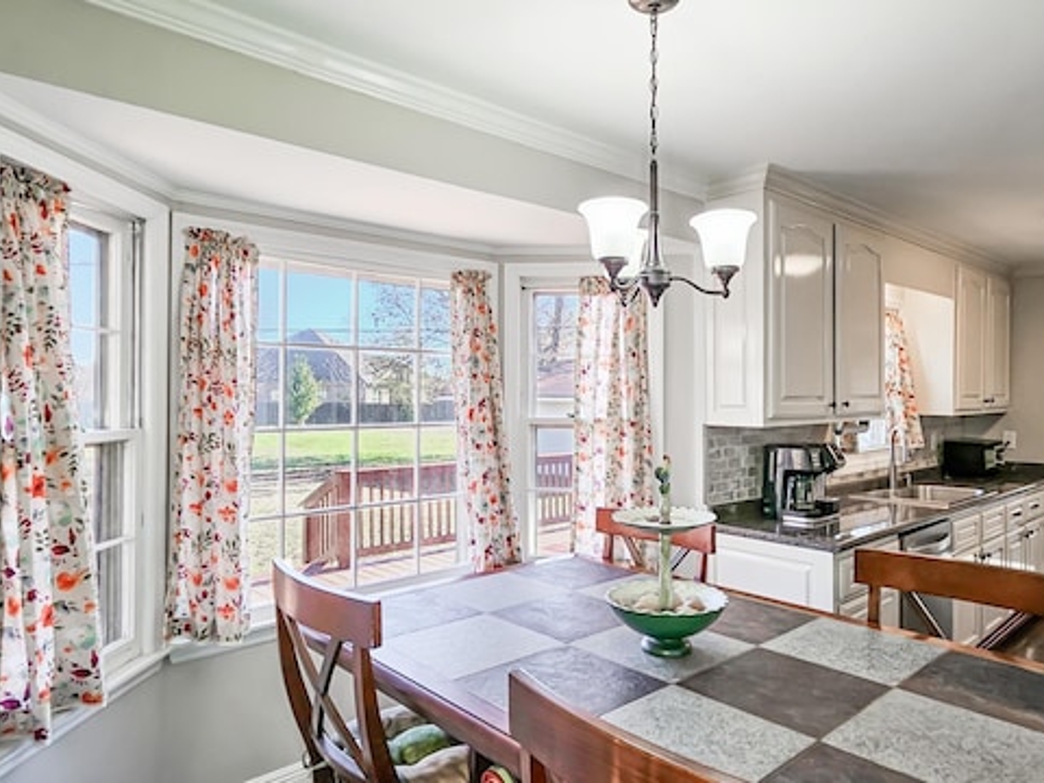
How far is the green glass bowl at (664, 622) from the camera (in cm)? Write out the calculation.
Opposite edges: (604, 595), (725, 609)
True size ≈ 26.6 cm
Apparent size = √((725 - 604)² + (609 - 595)²) = 122 px
Focal length ≈ 710 px
Distance from the camera = focal length × true size / apparent size = 710 × 26.6 / 122 = 154.8 cm
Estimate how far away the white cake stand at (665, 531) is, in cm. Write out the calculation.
Opposite edges: (663, 503), (663, 610)
True size ≈ 23.9 cm
Apparent size = 610 - 503 = 107 px
Distance from the camera = focal length × true size / apparent size = 710 × 23.9 / 107 = 158.6 cm
